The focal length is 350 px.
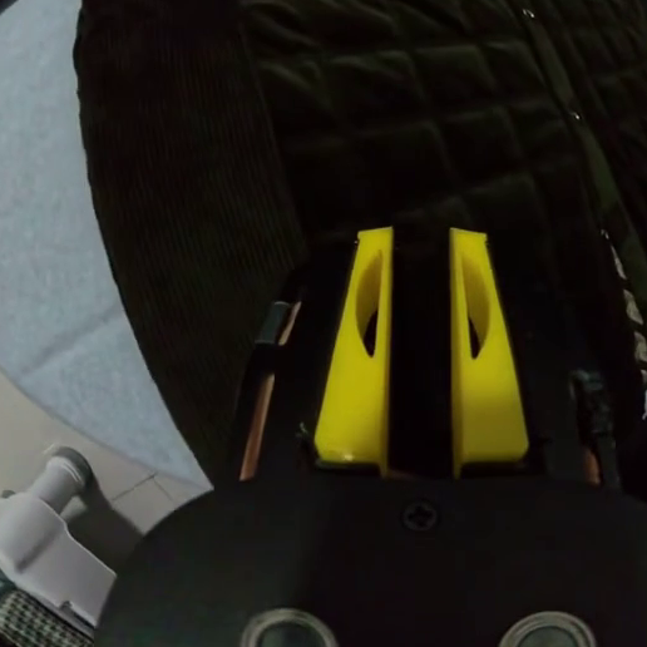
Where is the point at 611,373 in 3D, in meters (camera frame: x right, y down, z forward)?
(0.266, 0.063, 0.265)

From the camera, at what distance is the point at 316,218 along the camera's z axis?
0.214 meters

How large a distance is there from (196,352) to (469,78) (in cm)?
27.6

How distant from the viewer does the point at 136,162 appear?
18.7cm

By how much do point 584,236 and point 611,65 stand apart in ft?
0.764

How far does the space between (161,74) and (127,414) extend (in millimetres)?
209

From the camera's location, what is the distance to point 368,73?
0.670 feet

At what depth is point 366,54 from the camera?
202 mm

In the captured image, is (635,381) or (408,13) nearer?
(408,13)

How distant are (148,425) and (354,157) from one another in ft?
0.713

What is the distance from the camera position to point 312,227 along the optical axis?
21.4 centimetres

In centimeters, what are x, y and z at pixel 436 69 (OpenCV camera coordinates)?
(7.7, -19.0, 21.0)

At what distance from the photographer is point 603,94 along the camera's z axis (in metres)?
0.236

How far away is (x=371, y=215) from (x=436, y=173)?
0.059 meters

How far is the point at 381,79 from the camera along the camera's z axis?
206 millimetres

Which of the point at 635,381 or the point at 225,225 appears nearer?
the point at 225,225

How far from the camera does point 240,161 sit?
19.9 cm

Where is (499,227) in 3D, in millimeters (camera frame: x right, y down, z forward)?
(129, -69, 232)

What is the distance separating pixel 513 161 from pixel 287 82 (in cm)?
18.3

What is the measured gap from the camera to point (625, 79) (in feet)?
0.782
